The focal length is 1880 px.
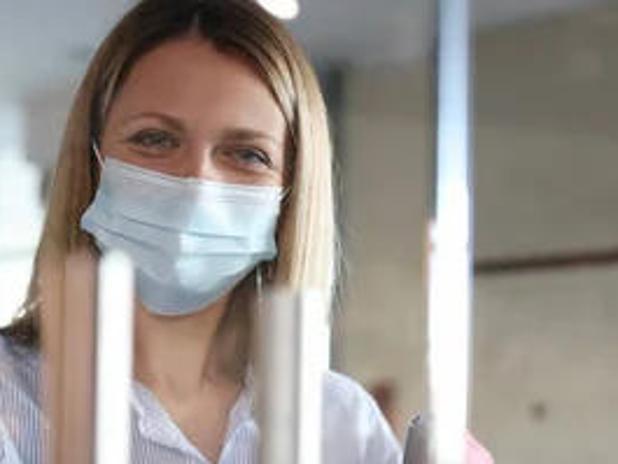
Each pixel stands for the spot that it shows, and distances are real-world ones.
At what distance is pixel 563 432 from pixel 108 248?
0.42m

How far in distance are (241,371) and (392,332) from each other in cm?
14

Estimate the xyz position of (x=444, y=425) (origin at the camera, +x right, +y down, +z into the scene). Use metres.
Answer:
(0.07, 0.10, 0.96)

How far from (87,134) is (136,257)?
0.08 meters

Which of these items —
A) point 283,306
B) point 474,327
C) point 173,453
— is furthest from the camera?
point 474,327

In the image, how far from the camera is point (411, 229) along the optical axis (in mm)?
957

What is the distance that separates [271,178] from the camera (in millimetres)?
839

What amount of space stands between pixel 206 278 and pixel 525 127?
0.38 metres

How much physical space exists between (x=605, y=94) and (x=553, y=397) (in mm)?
221

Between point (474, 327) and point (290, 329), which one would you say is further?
point (474, 327)

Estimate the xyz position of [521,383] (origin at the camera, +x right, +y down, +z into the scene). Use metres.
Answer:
(0.12, 0.09, 1.09)

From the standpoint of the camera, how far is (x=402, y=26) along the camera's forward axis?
101 centimetres

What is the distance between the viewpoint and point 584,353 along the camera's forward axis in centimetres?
114

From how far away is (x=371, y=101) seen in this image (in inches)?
37.5

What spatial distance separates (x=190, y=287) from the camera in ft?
2.68

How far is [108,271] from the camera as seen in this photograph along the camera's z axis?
0.62 m

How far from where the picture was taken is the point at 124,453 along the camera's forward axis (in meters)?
0.61

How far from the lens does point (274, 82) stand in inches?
34.2

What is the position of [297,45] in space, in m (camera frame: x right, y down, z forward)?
(-0.01, -0.09, 0.90)

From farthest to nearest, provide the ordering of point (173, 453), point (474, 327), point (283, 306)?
point (474, 327)
point (173, 453)
point (283, 306)

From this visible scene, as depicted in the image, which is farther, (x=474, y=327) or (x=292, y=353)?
(x=474, y=327)

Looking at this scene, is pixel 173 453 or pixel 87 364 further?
pixel 173 453

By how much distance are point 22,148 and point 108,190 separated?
92mm
